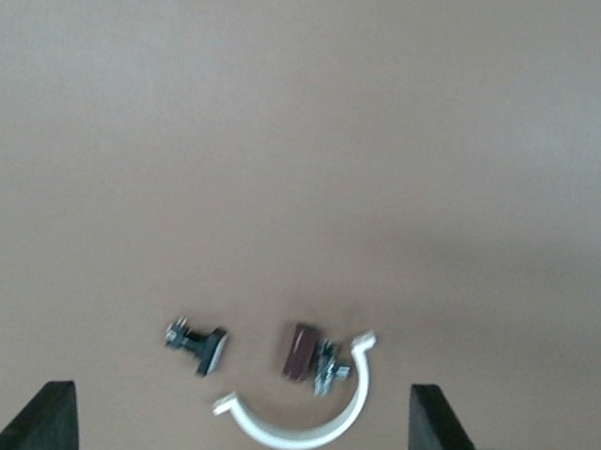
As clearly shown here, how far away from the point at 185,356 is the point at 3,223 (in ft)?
0.847

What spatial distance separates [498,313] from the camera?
2.151 ft

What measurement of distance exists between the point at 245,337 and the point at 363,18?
1.244 feet

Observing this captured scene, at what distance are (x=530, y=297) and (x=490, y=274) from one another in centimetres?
5.3

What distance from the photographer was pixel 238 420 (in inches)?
25.67

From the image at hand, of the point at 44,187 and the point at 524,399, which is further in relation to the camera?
the point at 524,399

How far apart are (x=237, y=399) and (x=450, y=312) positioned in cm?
26.4

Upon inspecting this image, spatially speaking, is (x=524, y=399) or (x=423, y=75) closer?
(x=423, y=75)

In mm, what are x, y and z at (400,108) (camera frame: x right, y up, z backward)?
(109, 128, -617)

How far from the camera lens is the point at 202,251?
639 mm

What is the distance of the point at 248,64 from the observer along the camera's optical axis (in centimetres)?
60.7

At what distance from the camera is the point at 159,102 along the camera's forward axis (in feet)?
2.008

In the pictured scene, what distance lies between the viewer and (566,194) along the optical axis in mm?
635

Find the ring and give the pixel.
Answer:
[305,441]

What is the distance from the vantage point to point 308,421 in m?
0.673

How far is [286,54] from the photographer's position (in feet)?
1.988

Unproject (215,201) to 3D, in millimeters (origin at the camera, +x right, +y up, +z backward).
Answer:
(-96, 27, -630)
